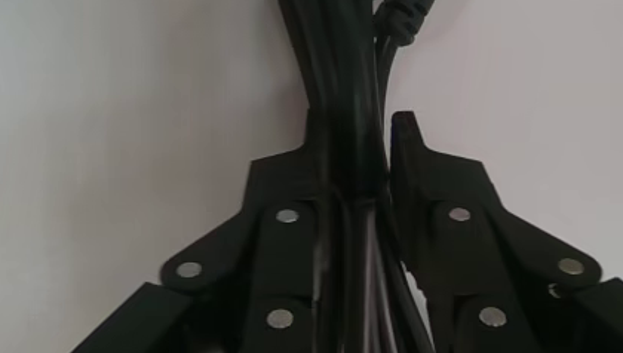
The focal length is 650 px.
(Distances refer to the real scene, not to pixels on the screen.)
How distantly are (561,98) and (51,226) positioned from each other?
0.528ft

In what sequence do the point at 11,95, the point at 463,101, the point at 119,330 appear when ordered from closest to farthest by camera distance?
the point at 119,330 < the point at 11,95 < the point at 463,101

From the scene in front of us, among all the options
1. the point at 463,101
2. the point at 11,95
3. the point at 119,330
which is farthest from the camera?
the point at 463,101

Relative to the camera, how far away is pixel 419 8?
0.548ft

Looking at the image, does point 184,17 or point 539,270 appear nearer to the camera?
point 539,270

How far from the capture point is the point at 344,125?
0.467 feet

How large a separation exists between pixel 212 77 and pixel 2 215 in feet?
0.201

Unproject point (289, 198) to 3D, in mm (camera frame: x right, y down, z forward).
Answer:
(-4, 4, 115)

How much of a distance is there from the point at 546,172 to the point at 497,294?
0.133 m

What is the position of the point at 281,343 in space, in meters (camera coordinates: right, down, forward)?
(-0.004, 0.021, 0.083)

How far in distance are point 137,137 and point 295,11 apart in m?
0.053

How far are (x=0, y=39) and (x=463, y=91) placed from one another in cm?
13.0

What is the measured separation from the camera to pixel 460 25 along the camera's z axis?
0.199 m

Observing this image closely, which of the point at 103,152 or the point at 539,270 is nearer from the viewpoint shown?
the point at 539,270

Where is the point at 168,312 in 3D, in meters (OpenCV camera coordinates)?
(-0.019, 0.018, 0.090)

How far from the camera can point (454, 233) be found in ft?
0.341

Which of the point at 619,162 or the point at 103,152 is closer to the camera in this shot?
the point at 103,152

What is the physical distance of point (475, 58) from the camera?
0.201 m

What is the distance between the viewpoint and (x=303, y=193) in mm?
116

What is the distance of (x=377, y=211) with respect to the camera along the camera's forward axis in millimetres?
143

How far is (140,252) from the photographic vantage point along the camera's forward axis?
16.7 cm

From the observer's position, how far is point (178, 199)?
170mm

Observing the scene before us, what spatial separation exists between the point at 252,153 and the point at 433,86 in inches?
2.39
